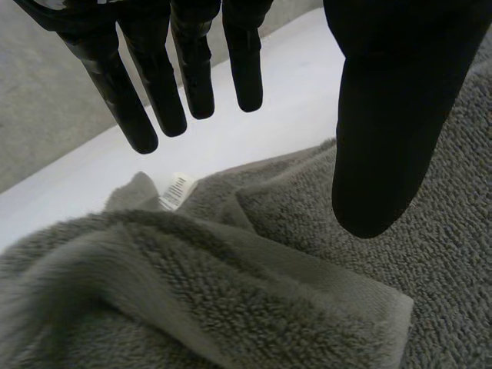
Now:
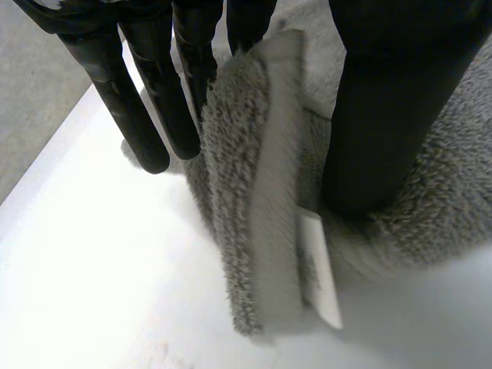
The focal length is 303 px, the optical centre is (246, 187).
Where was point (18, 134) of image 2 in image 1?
[32, 144]
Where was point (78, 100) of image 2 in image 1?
[101, 132]
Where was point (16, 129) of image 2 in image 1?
[33, 139]
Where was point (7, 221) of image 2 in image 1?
out of view
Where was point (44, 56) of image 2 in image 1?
[88, 87]
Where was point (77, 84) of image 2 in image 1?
[106, 118]
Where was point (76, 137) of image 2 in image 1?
[84, 166]
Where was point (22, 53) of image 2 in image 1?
[71, 79]
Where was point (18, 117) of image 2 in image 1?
[40, 129]
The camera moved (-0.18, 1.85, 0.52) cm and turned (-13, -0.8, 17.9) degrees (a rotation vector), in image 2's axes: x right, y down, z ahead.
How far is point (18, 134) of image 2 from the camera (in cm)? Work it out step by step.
Match in image 1: (32, 144)
Lens distortion: small
Corrected for the turn = (32, 144) rotated by (13, 0.8, -17.9) degrees = (18, 143)
Disparity in y = 143 − 134 = 9 px, too small to triangulate
Estimated depth ≈ 56.2 cm
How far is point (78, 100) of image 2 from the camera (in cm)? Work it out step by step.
Match in image 1: (101, 132)
Lens distortion: small
Corrected for the turn = (101, 132) rotated by (13, 0.8, -17.9) degrees = (78, 109)
Disparity in y = 109 − 100 = 9 px, too small to triangulate
Estimated depth ≈ 61.3 cm
